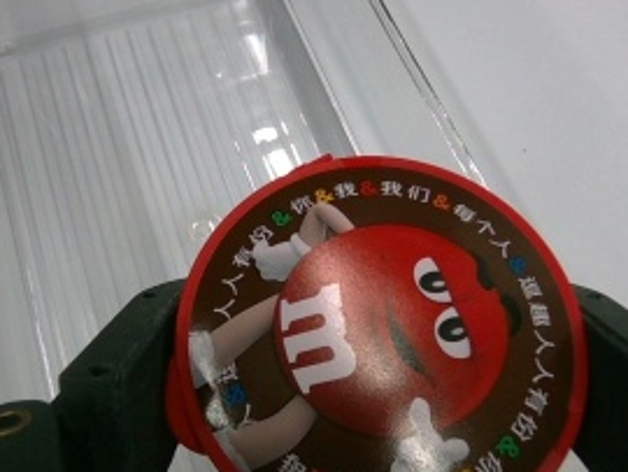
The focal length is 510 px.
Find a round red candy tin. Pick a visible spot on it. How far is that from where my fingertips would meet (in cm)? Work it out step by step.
Where the fingertips would meet: pixel (362, 308), depth ≈ 11.2 cm
Round red candy tin: pixel (380, 384), depth ≈ 7.7 cm
Ahead = object depth - fingertip depth = 7.7 - 11.2 = -3.5 cm
Right of the fingertips ≈ 0.0 cm
Down from the fingertips ≈ 1.0 cm
Total distance = sqrt(ahead^2 + right^2 + down^2) = sqrt((-3.5)^2 + 0.0^2 + 1.0^2) = 3.6 cm
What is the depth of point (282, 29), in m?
0.252
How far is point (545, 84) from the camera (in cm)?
24.4
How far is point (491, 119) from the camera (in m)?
0.236
